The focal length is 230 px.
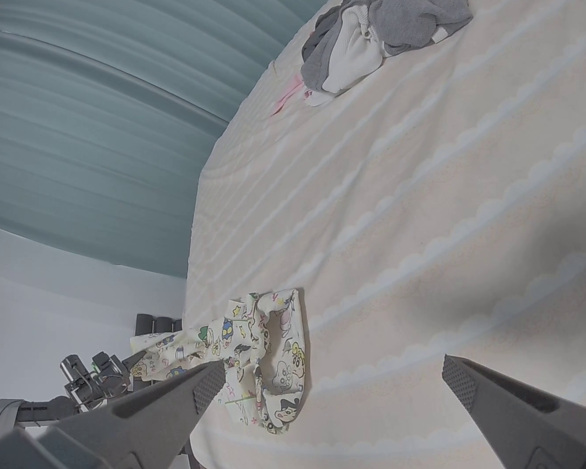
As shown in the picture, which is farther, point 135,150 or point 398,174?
point 135,150

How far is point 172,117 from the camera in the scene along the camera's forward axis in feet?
4.263

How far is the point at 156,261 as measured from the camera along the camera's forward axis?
2100 millimetres

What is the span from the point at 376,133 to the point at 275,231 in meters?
0.236

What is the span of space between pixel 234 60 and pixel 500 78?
1.415 metres

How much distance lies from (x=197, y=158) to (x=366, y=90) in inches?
58.09

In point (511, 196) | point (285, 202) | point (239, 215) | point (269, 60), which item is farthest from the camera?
point (269, 60)

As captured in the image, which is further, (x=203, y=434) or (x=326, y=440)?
(x=203, y=434)

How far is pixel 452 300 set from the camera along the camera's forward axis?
153mm

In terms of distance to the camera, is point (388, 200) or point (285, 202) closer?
point (388, 200)

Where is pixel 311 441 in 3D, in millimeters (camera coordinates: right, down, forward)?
(14, 250, 212)

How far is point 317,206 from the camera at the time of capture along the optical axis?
34.1cm

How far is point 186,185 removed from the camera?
1.670 m

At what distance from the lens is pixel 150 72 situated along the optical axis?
1.063 metres

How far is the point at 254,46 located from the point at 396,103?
4.234 feet

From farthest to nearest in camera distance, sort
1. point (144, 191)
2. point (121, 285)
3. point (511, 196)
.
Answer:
point (121, 285)
point (144, 191)
point (511, 196)

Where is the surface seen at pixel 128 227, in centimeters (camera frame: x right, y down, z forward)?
(-141.4, -7.4, 176.0)

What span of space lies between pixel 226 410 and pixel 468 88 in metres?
0.657

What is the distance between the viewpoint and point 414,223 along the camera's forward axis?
8.03 inches

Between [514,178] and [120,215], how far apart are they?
7.273 feet

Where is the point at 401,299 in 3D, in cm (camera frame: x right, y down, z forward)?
(10.0, 6.0, 19.1)

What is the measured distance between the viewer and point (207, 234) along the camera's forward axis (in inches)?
31.72

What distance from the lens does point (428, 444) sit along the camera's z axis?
122 millimetres
